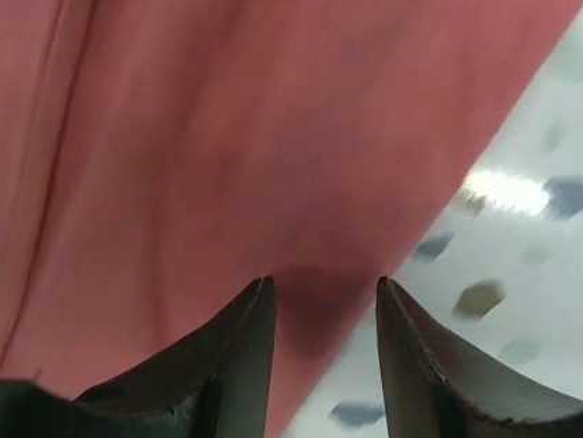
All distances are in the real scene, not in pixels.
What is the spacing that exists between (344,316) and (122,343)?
7.7 cm

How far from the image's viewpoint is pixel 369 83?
0.146 meters

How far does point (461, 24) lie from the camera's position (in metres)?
0.138

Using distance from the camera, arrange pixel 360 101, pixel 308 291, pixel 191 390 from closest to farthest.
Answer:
pixel 191 390 < pixel 360 101 < pixel 308 291

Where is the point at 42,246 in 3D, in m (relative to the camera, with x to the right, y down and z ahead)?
(-0.080, 0.009, 0.180)

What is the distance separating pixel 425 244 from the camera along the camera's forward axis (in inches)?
6.46

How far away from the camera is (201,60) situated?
0.150 metres

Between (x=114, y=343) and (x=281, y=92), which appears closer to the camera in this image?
(x=281, y=92)

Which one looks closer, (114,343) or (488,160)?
(488,160)

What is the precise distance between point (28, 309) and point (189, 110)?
3.63 inches

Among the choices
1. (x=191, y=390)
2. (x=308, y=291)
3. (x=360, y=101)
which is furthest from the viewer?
(x=308, y=291)

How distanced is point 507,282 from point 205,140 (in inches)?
3.99

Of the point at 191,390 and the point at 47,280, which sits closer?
the point at 191,390

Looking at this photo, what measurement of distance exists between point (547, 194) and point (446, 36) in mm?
55

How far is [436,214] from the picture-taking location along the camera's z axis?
15.9cm

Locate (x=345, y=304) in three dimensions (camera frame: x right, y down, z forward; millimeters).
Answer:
(17, 27, 173)

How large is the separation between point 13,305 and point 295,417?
10.5 cm

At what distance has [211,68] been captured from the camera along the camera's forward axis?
152 mm

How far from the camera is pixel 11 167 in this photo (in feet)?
0.553

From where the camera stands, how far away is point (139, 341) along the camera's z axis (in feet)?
0.620

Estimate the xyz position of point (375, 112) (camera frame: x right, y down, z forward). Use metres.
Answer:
(0.023, -0.029, 0.149)

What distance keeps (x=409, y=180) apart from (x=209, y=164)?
58 mm

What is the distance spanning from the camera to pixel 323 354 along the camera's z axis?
181mm
